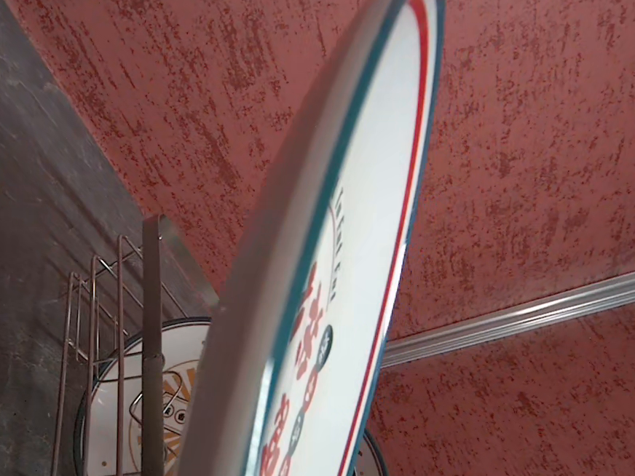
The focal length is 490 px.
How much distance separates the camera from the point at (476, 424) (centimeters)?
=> 94.4 centimeters
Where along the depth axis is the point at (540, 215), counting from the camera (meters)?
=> 0.871 meters
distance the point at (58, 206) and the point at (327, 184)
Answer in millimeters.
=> 422 millimeters
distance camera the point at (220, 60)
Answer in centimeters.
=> 57.3 centimeters
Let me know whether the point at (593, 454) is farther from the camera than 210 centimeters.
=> No
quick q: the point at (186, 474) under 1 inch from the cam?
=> No
